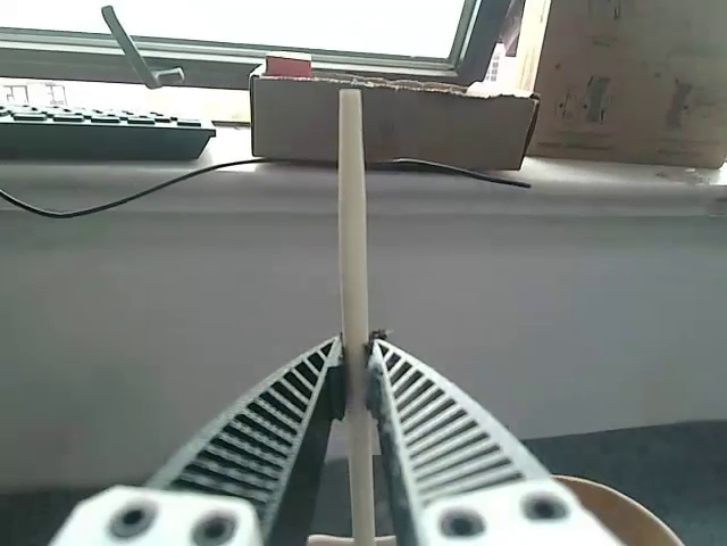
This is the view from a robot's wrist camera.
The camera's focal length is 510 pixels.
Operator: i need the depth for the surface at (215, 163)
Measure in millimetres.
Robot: 316 mm.
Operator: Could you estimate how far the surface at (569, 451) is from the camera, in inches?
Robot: That's 19.5 in.
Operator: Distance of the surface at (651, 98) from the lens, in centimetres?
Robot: 41.6 cm.
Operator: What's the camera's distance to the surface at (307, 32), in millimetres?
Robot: It's about 676 mm away.
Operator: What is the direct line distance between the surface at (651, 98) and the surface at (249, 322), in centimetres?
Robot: That's roughly 36.7 cm.
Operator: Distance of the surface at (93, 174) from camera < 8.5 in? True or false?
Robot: False.
